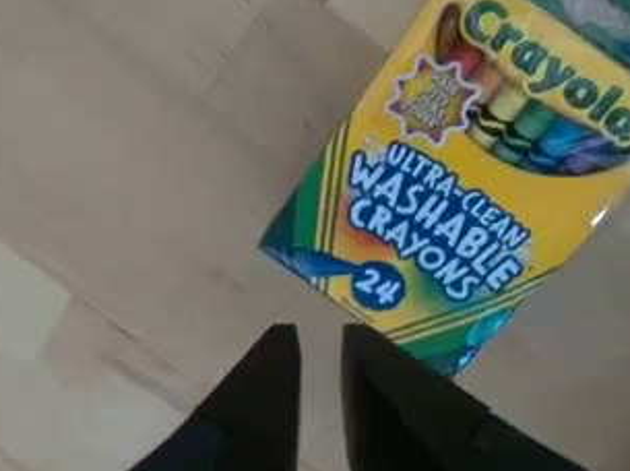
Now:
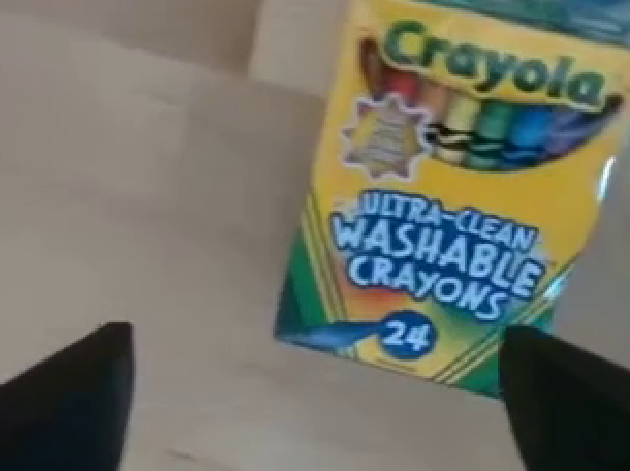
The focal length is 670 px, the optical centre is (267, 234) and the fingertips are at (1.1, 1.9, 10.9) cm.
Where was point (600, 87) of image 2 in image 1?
out of view
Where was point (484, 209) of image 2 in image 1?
[491, 197]
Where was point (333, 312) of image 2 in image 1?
[321, 242]
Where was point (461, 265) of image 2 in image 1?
[452, 240]
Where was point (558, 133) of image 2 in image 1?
[583, 153]
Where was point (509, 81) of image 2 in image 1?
[560, 90]
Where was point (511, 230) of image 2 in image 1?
[507, 224]
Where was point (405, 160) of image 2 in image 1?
[441, 127]
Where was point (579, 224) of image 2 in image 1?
[567, 241]
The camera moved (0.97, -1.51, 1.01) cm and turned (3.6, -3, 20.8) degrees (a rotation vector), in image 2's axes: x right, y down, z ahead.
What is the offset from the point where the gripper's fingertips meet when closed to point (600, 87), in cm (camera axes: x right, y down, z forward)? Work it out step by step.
In image 1: out of view, so can't triangulate
Estimated depth ≈ 14.9 cm
Right of the camera = (x - centre x) · depth / focal length = (600 - 267) · 14.9 / 670 = 7.4 cm
Down from the camera = (y - centre y) · depth / focal length = (87 - 234) · 14.9 / 670 = -3.3 cm
Offset = (right, down, depth) - fingertips = (7.4, -3.3, 14.9) - (1.1, 1.9, 10.9) = (6.3, -5.2, 4.0) cm
Between the fingers? no
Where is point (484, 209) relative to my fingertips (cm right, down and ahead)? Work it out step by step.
In image 1: (491, 197)
Lens distortion: small
With the camera's turn undone = (491, 197) rotated by (-3.6, 3, -20.8) degrees = (508, 153)
Disparity in y = 153 - 209 = -56 px
Pixels from centre = 153 - 234 = -81 px
Depth = (focal length · move down - pixels from centre · move ahead) / disparity = (670 · (-1.51) - (-81) · 1.01) / (-56) = (-1011.7 - (-81.81)) / (-56) = -929.89 / (-56) = 16.6 cm
Right of the camera = (x - centre x) · depth / focal length = (484 - 267) · 16.6 / 670 = 5.4 cm
Down from the camera = (y - centre y) · depth / focal length = (209 - 234) · 16.6 / 670 = -0.6 cm
Offset = (right, down, depth) - fingertips = (5.4, -0.6, 16.6) - (1.1, 1.9, 10.9) = (4.3, -2.5, 5.7) cm
Between the fingers? no
